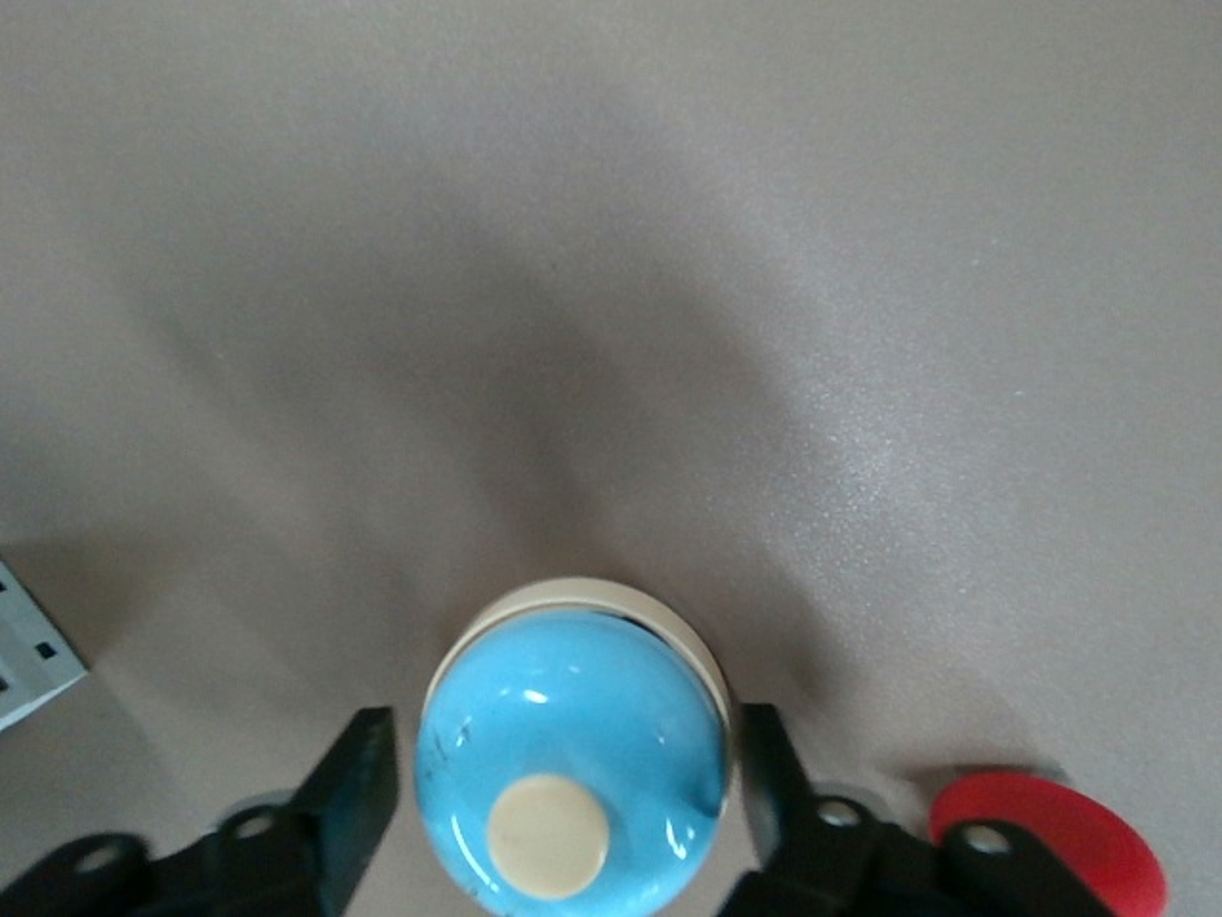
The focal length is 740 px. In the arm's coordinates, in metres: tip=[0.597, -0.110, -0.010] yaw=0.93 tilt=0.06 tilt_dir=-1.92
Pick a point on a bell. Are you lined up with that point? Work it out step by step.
Bell: at (573, 736)
Where the gripper would land: (566, 730)
Error right in the image ≈ 0.006 m
Error up in the image ≈ 0.021 m
Image right, in the arm's axes = (cos(yaw), sin(yaw)) = (cos(0.93), sin(0.93)) = (0.598, 0.802)
Image up, in the arm's axes = (-sin(yaw), cos(yaw)) = (-0.802, 0.598)
Move = error right × image right + error up × image up = 0.006 × (0.598, 0.802) + 0.021 × (-0.802, 0.598) = (-0.013, 0.017) m
Target = tip + move = (0.597, -0.110) + (-0.013, 0.017) = (0.584, -0.093) m
Length of the move = √((-0.013)² + 0.017²) = 0.021 m
Lined up (within 0.02 m)? 0.021 ≥ 0.02, so no
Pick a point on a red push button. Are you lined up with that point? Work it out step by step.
Red push button: at (1085, 835)
Where the gripper would land: (566, 730)
Error right in the image ≈ 0.097 m
Error up in the image ≈ -0.004 m
Image right, in the arm's axes = (cos(yaw), sin(yaw)) = (cos(0.93), sin(0.93)) = (0.598, 0.802)
Image up, in the arm's axes = (-sin(yaw), cos(yaw)) = (-0.802, 0.598)
Move = error right × image right + error up × image up = 0.097 × (0.598, 0.802) + (-0.004) × (-0.802, 0.598) = (0.061, 0.075) m
Target = tip + move = (0.597, -0.110) + (0.061, 0.075) = (0.658, -0.035) m
Length of the move = √(0.061² + 0.075²) = 0.097 m
Lined up (within 0.02 m)? 0.097 ≥ 0.02, so no
